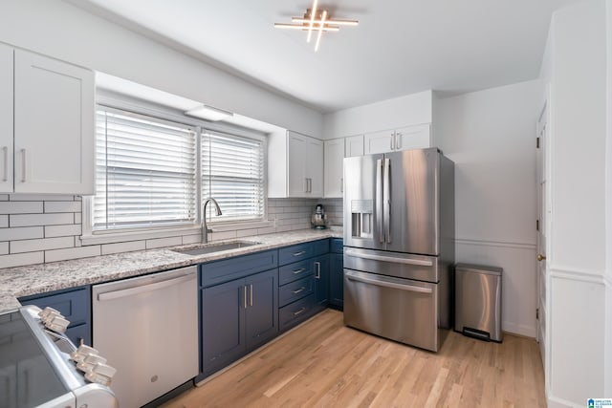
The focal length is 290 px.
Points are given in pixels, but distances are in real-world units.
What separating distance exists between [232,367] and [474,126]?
335cm

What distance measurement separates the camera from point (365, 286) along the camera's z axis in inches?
114

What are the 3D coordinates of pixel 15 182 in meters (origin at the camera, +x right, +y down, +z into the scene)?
(-1.57, -0.11, 1.54)

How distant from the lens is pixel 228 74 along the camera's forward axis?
8.79ft

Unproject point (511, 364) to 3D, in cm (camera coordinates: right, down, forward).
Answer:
(169, 132, 235)

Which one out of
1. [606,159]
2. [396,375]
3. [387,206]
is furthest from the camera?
[387,206]

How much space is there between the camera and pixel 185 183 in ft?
9.09

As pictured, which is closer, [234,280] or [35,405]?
[35,405]

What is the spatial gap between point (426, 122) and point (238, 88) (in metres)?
2.00

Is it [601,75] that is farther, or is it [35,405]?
[601,75]

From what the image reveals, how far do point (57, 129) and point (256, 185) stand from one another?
2.06m

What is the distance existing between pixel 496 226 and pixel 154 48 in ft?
11.6

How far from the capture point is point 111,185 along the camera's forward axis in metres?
2.26

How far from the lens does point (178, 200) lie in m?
2.70

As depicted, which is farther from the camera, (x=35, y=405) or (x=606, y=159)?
(x=606, y=159)

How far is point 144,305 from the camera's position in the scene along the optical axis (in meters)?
1.77

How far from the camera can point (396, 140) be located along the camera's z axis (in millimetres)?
3303

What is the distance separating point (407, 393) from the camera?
201 centimetres

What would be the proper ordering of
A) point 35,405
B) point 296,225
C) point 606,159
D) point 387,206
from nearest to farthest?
1. point 35,405
2. point 606,159
3. point 387,206
4. point 296,225

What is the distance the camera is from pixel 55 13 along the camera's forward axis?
1704 millimetres

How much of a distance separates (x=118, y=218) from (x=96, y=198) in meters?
0.22

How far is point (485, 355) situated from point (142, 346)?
106 inches

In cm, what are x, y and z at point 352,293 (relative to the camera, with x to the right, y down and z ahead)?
(49, 94, 300)
